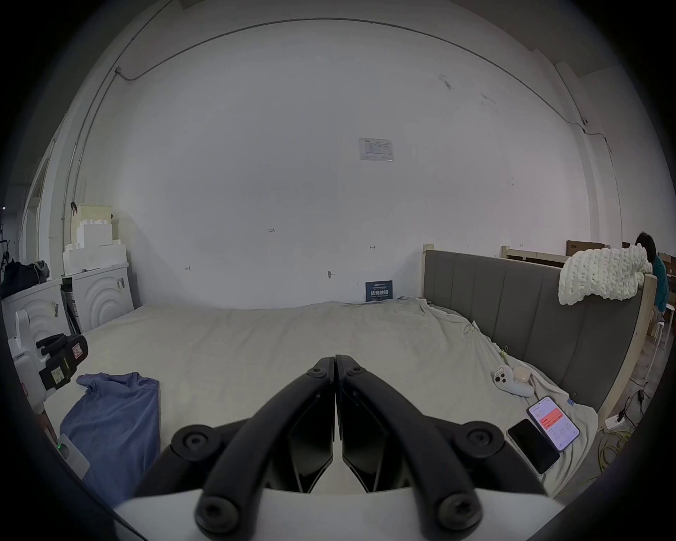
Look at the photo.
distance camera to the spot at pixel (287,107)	102 cm
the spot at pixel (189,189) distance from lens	104 cm
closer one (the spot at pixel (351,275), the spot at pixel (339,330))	the spot at pixel (339,330)
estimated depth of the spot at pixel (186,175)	102 cm
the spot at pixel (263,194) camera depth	111 cm
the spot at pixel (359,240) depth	120 cm
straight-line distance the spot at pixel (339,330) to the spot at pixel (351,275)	48 cm
